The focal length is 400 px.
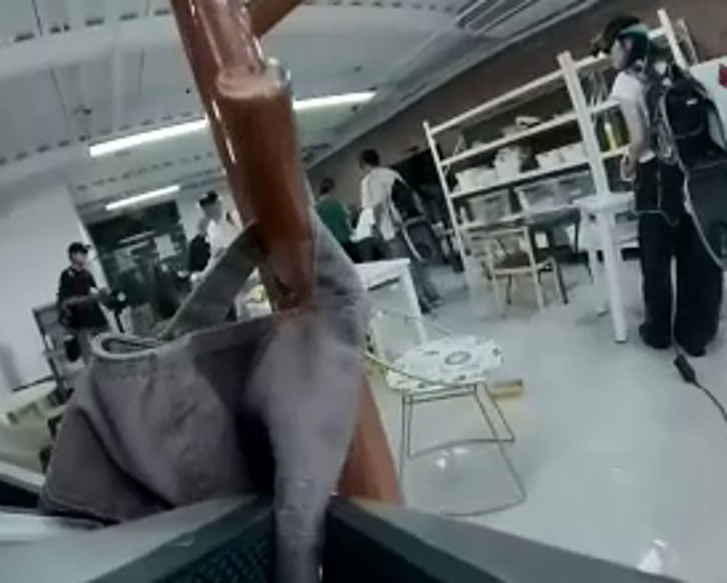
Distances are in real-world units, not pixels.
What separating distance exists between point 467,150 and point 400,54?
4.359ft

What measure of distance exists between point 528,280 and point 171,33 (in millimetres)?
3516

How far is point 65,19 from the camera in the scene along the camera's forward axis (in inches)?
72.93

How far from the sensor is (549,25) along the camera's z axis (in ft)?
11.746

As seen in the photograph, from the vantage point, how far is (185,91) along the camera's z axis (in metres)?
3.402

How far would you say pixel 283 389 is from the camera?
10.8 centimetres

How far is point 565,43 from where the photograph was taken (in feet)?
11.516

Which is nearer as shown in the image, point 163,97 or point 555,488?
point 555,488

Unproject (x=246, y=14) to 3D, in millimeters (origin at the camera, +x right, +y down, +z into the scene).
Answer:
(-47, -120, 149)

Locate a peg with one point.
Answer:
(254, 153)

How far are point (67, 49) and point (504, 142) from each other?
403.4 cm

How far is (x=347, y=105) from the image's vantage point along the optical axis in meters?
4.521

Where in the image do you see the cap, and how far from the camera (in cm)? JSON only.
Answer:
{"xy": [193, 408], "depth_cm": 11.2}

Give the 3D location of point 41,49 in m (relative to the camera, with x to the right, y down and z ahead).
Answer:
(-2.045, -1.616, 1.900)

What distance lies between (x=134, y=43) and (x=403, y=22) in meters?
2.385

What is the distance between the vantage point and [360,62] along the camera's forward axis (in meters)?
4.148

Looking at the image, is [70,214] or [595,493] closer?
[595,493]

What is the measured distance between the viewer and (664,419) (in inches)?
55.25

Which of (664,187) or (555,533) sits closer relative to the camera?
(555,533)
